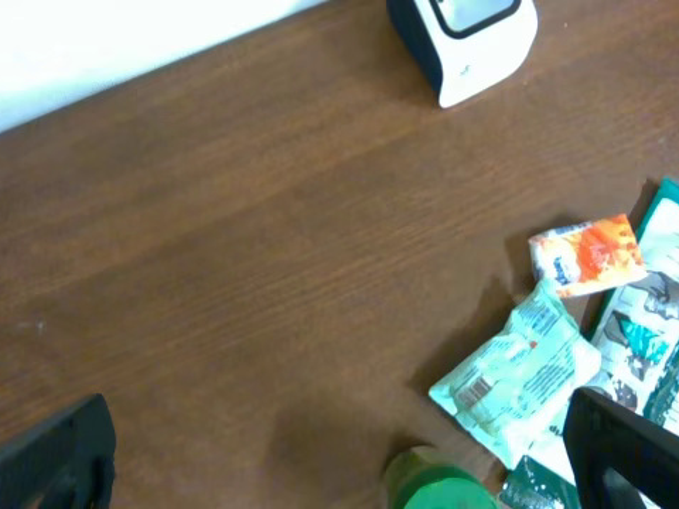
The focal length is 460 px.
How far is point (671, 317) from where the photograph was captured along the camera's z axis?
14.22 inches

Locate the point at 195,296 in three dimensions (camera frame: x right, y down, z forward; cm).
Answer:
(-11.7, 3.4, 37.6)

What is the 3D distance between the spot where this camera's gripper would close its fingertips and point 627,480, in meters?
0.05

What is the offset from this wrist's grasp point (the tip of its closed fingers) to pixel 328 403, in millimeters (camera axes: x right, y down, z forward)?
(-8, 84, 267)

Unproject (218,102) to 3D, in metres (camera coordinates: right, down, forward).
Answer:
(-0.107, -0.135, 0.408)

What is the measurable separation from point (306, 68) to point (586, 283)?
11.80 inches

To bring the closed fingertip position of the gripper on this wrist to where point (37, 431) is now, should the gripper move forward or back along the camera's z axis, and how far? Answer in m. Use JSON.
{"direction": "back", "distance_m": 0.020}

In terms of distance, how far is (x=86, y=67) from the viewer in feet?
1.25

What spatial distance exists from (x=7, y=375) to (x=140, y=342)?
10.7 cm

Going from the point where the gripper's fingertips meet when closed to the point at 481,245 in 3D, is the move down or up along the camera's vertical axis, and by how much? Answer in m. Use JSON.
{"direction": "up", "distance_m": 0.042}

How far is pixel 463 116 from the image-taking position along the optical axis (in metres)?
0.41

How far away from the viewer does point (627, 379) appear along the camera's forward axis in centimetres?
35.2

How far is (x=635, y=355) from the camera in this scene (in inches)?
13.97

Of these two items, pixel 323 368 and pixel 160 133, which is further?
pixel 160 133

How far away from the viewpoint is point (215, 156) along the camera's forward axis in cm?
39.9

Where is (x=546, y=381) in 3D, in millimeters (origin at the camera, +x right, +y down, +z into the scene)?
(153, 93, 335)

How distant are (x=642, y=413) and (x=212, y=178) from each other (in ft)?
1.29

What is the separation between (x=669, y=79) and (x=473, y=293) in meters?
0.28

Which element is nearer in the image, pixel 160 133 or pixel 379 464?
pixel 379 464

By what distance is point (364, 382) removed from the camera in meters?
0.37

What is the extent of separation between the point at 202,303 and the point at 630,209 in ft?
1.23

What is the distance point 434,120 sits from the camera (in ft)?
1.34

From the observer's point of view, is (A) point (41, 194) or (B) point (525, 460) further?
(A) point (41, 194)

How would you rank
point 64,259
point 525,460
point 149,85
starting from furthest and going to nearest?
point 149,85 → point 64,259 → point 525,460

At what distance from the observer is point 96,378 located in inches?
14.30

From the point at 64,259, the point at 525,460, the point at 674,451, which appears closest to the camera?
the point at 674,451

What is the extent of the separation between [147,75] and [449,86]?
0.27 m
